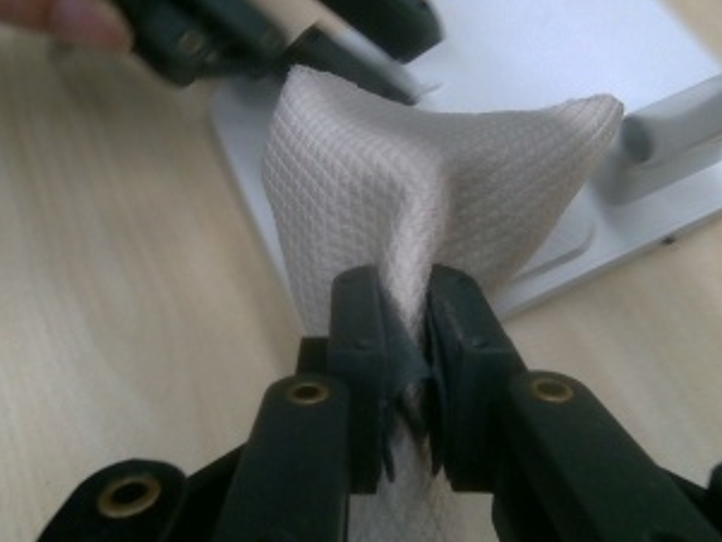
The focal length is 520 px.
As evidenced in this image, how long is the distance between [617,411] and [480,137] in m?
0.113

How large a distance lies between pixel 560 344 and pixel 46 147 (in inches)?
7.94

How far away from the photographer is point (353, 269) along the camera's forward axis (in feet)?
0.305

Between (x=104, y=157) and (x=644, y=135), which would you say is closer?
(x=644, y=135)

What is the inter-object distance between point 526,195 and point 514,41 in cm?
12.4

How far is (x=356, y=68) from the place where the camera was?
0.158m

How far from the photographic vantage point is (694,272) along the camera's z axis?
0.178 meters

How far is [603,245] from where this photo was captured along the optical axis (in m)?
0.161

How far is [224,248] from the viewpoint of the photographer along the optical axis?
0.603 feet

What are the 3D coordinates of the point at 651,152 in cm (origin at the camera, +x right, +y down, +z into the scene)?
(8.0, -3.3, 14.5)

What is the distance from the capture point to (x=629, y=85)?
18.3cm

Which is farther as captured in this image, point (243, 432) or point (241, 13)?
point (243, 432)

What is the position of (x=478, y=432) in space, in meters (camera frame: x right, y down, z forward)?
(0.016, 0.022, 0.070)

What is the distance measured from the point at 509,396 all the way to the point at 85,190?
18.2cm

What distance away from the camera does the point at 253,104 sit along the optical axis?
7.37 inches

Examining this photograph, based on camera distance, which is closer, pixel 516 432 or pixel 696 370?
pixel 516 432

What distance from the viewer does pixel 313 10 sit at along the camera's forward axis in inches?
8.57

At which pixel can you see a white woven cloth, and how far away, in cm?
(408, 190), 8.9 cm
